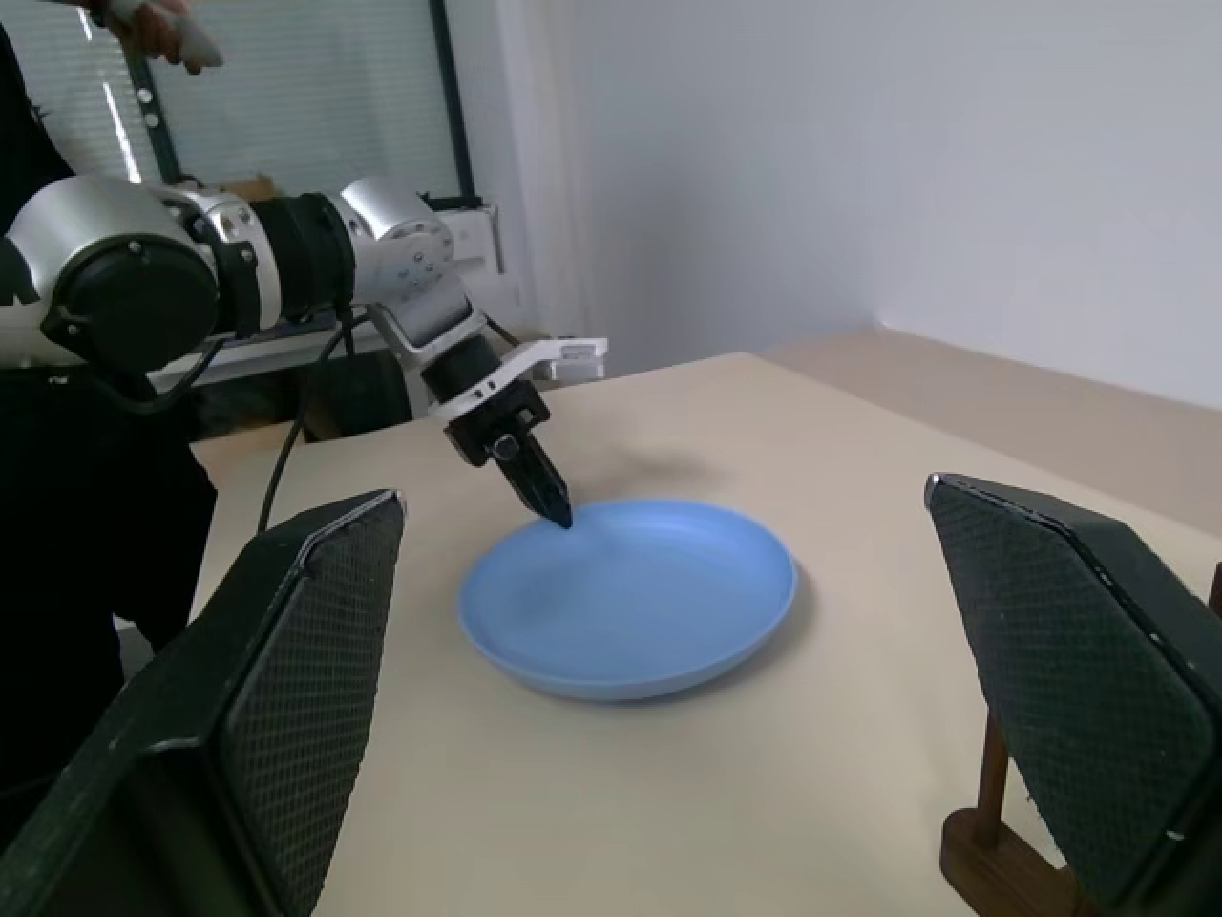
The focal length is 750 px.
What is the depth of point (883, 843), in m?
0.275
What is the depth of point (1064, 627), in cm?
7.3
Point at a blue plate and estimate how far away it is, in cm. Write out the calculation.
Position in the image: (642, 602)
Edges: (462, 617), (794, 583)
Apparent span = √((794 − 462)² + (617 − 583)²) = 334 px
True span ≈ 18.2 cm
Depth = focal length × true span ÷ apparent span = 750 × 18.2 ÷ 334 = 40.9 cm
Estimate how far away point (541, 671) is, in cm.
37.7
